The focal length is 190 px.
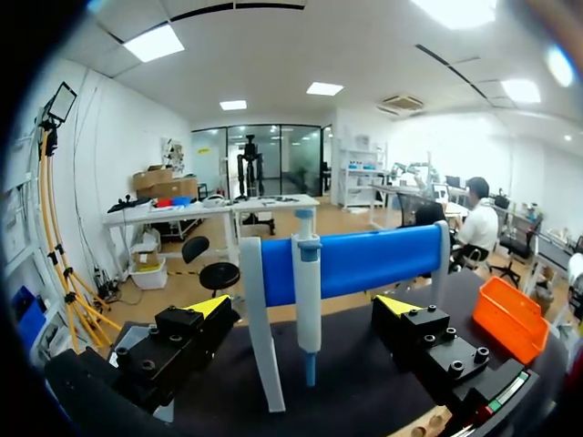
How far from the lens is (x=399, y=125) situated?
433.5cm

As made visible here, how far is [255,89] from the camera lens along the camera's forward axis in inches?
117.05

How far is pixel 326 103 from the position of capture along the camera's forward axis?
12.769 ft

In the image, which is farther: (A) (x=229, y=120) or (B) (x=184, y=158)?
(A) (x=229, y=120)

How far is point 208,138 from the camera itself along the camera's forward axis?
189.72 inches

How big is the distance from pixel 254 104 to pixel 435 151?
511.2 centimetres

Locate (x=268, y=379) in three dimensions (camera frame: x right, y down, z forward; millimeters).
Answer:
(-42, 194, 190)

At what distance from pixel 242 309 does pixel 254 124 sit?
5.180 m

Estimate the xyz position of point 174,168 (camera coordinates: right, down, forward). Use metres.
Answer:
(-2.907, -1.362, 3.605)

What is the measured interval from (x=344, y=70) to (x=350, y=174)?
2537 millimetres

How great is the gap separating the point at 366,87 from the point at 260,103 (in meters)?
2.507

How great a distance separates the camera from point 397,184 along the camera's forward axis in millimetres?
3557

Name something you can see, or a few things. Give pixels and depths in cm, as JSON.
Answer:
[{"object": "stand", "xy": [351, 259], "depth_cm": 20.7}]

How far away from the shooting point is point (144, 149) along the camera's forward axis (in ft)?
7.653

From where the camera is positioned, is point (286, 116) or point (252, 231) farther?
point (286, 116)

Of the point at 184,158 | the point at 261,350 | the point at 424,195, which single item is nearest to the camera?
the point at 261,350

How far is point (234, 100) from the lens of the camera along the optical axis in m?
3.462

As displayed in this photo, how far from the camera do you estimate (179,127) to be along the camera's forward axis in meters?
3.740
